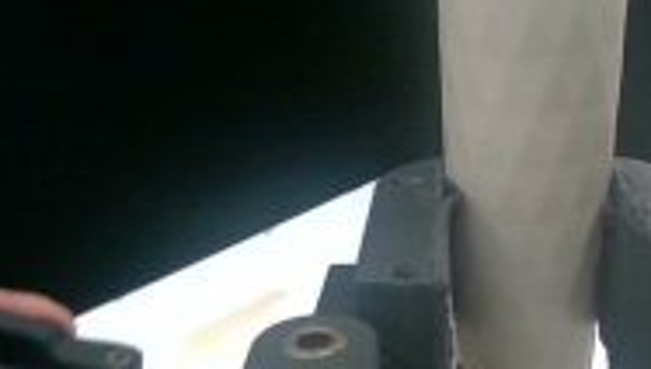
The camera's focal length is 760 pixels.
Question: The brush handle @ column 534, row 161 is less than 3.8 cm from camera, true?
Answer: No.

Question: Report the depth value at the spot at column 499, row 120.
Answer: 8.6 cm.

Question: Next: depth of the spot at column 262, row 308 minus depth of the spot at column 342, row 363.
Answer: 43.8 cm.

